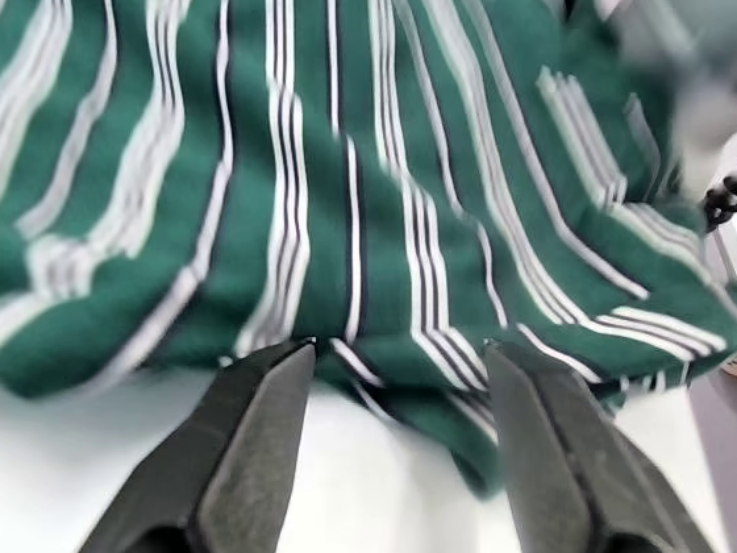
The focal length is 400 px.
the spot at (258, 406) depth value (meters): 0.068
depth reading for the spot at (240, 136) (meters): 0.130
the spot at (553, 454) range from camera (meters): 0.058
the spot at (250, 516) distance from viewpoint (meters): 0.062
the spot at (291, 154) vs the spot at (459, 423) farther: spot at (291, 154)
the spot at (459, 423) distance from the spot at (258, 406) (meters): 0.062
